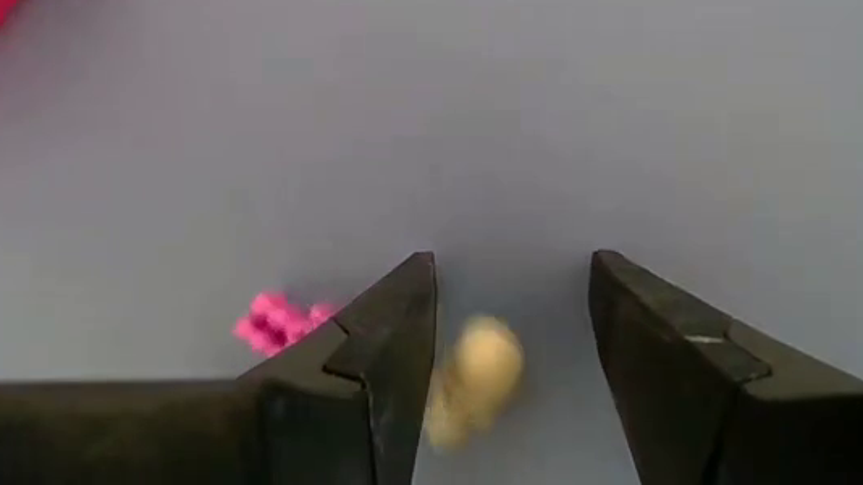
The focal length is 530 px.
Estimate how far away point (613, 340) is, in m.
0.096
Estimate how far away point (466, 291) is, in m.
0.108
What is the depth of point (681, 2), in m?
0.110
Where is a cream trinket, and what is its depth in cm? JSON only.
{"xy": [477, 372], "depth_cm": 10.3}
